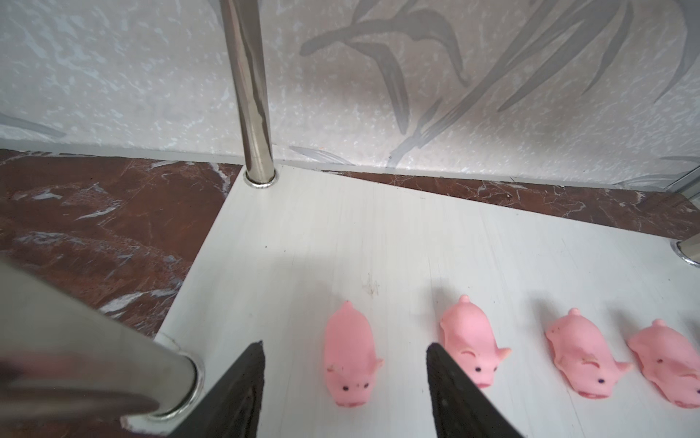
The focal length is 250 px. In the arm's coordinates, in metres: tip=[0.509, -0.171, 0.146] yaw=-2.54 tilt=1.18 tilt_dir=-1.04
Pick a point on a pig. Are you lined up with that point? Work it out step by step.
Pig: pixel (350, 360)
Spot straight below the gripper: (332, 383)
Gap right in the picture ≈ 0.009 m
Gap up in the picture ≈ 0.010 m
Picture right, in the arm's axes = (cos(yaw), sin(yaw)) = (cos(-2.54), sin(-2.54)) = (-0.824, -0.566)
Picture up, in the arm's axes = (-sin(yaw), cos(yaw)) = (0.566, -0.824)
Move = gap right × picture right + gap up × picture up = 0.009 × (-0.824, -0.566) + 0.010 × (0.566, -0.824) = (-0.002, -0.013) m
New position = tip + move = (0.509, -0.171) + (-0.002, -0.013) = (0.507, -0.184) m
Distance to move = √((-0.002)² + (-0.013)²) = 0.013 m
Lined up (within 0.02 m)? 0.013 < 0.02, so yes
